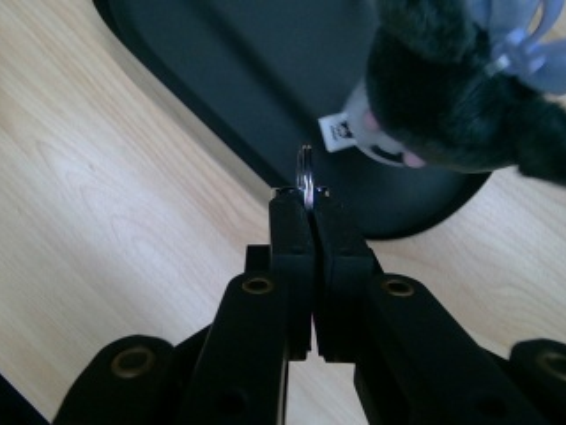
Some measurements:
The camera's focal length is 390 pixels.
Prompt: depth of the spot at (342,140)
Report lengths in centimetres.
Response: 25.8 cm.

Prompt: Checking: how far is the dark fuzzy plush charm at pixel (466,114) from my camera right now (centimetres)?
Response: 13.2 cm.

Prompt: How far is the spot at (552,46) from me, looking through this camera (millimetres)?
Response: 113 mm.

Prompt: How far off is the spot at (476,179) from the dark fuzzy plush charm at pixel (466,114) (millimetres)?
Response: 142 mm.

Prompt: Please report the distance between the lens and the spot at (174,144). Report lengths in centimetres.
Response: 26.2 cm.

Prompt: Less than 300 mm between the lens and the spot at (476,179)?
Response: Yep.

